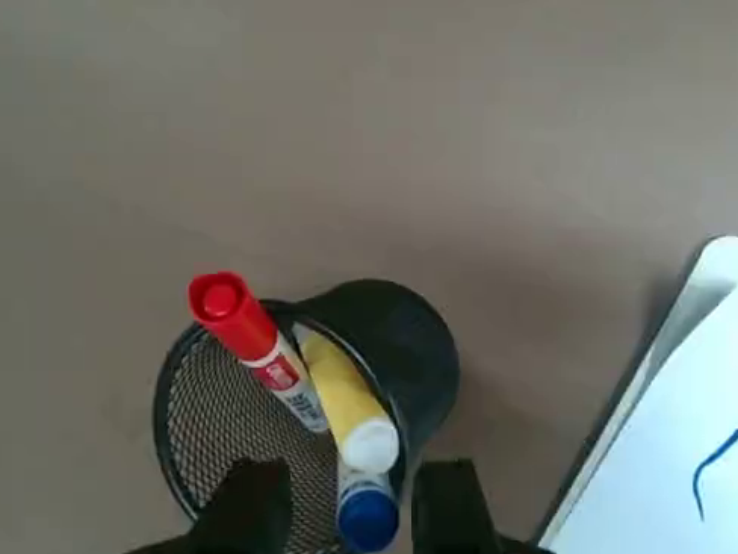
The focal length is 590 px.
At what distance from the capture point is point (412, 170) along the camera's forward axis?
25.8 centimetres

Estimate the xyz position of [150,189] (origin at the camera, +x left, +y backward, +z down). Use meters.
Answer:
(0.112, -0.307, -0.044)

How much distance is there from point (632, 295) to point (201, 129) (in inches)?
8.41

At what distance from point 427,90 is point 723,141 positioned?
118 millimetres

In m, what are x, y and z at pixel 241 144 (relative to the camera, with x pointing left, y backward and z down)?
(0.061, -0.286, -0.063)

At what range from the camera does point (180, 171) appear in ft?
0.98

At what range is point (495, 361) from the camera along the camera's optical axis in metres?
0.25

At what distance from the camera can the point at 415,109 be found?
0.838 ft

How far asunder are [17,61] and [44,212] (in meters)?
0.08

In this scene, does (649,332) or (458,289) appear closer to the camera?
(649,332)

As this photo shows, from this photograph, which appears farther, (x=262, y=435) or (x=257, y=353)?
(x=262, y=435)

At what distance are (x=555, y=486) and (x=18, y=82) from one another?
0.35 metres

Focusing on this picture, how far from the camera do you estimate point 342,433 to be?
15.2 centimetres

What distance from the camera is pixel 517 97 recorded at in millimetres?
240

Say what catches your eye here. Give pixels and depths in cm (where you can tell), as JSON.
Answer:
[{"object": "black mesh pen cup", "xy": [239, 417]}, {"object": "slim blue pen", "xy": [368, 515], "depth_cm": 13.8}]

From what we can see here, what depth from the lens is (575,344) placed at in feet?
0.79

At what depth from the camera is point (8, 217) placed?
13.46 inches

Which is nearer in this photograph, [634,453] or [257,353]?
[257,353]
